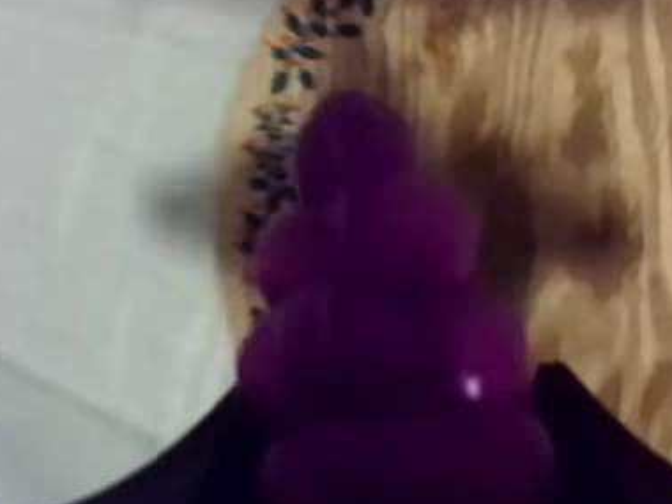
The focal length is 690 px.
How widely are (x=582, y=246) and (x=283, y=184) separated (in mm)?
109

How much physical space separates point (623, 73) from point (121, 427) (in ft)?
0.864

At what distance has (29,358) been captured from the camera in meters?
0.316

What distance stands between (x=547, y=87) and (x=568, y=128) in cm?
1.6

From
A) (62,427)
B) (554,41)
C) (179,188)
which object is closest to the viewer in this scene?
(554,41)

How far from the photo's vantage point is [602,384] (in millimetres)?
239

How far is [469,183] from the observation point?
0.780 feet

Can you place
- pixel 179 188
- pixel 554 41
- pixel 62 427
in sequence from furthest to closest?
pixel 62 427, pixel 179 188, pixel 554 41

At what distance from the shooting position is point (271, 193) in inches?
9.86

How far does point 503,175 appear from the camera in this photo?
23.4cm

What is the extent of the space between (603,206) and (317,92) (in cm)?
10.8

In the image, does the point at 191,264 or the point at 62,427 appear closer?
the point at 191,264

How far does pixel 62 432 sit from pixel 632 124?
0.965 ft

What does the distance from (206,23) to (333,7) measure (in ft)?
0.178

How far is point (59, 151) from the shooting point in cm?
28.5

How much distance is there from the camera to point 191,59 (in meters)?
0.258

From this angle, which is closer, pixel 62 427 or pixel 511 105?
pixel 511 105

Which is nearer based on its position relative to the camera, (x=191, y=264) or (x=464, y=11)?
(x=464, y=11)

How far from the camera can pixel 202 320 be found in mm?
283

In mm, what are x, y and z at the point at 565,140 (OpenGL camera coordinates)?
(78, 38, -225)

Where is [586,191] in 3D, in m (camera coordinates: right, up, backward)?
(0.086, 0.021, -0.227)

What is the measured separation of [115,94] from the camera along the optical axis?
0.271 m

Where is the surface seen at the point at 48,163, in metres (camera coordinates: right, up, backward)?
(-0.130, 0.038, -0.288)
